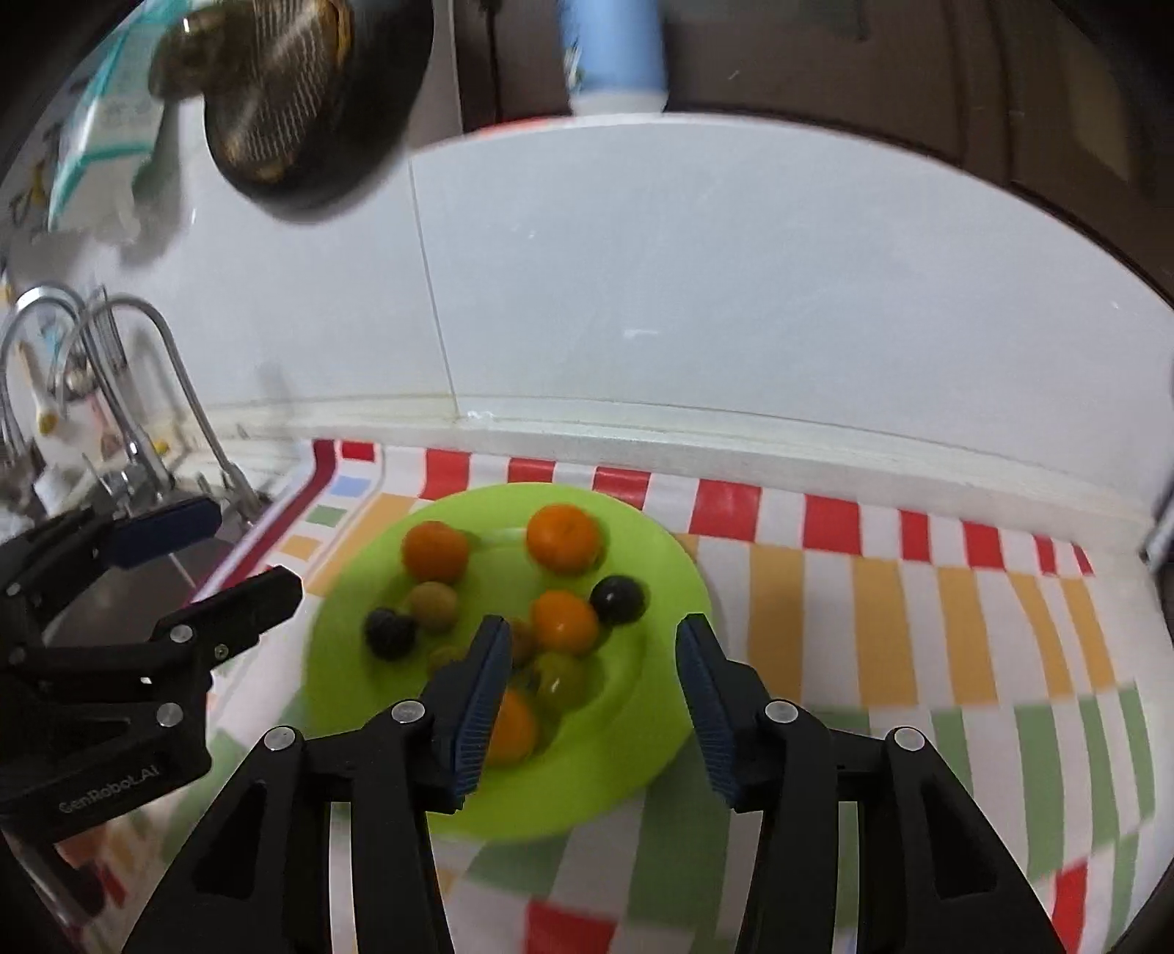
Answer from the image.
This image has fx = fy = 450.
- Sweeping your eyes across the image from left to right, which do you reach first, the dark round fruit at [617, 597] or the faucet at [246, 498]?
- The faucet
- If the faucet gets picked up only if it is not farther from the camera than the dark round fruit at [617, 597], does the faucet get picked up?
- No
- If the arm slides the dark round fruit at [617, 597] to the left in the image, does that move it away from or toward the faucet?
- Toward
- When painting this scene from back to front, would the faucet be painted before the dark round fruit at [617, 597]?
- Yes
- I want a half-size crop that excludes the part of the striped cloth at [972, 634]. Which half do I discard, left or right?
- Right
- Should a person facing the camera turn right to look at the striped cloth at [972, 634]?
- No
